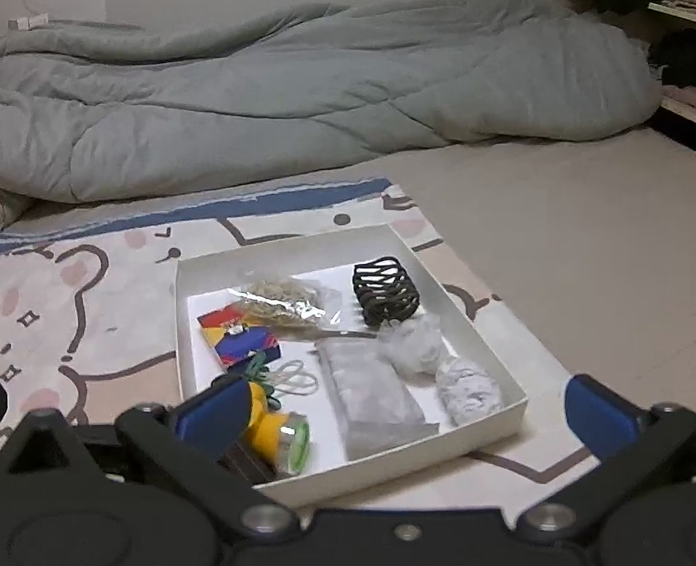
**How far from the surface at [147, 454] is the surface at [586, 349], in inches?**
around 20.3 in

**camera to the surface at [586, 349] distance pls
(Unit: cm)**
around 49.3 cm

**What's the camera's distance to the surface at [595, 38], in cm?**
around 103.2 cm

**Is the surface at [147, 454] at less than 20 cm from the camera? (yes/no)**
yes

